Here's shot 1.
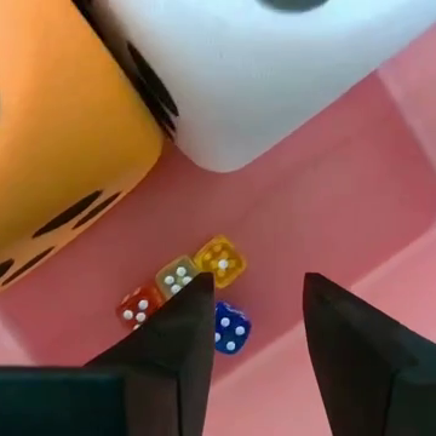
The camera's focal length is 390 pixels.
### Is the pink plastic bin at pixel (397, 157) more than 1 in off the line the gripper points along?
Yes.

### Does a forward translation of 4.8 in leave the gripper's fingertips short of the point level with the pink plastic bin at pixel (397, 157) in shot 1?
No.

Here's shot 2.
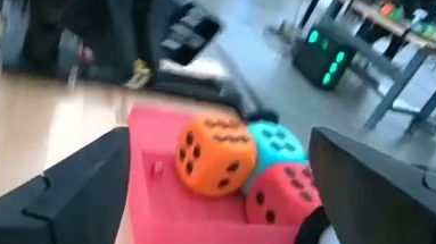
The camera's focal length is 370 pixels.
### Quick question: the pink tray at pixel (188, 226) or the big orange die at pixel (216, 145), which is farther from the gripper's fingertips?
The big orange die.

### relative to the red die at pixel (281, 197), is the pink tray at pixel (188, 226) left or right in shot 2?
Left.

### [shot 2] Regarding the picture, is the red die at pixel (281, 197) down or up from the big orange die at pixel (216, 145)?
Down.

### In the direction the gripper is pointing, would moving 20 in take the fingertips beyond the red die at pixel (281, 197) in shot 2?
Yes.

